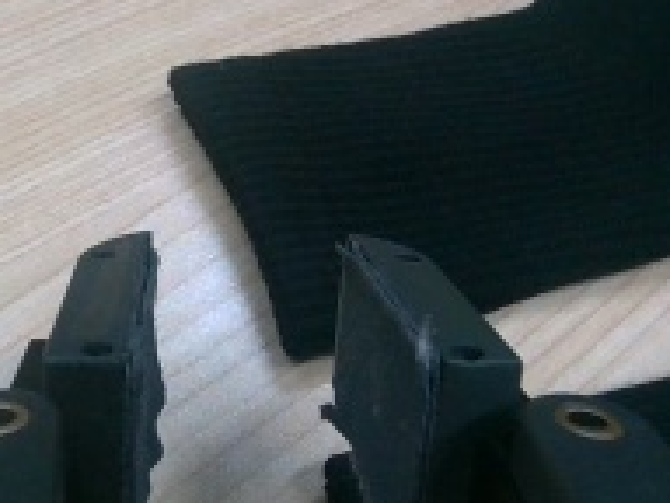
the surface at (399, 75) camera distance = 17.6 centimetres.
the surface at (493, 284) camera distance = 14.4 centimetres.
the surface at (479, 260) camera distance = 14.6 centimetres.
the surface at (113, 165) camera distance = 15.3 centimetres.
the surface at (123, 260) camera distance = 9.2 centimetres.
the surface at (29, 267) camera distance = 13.6 centimetres.
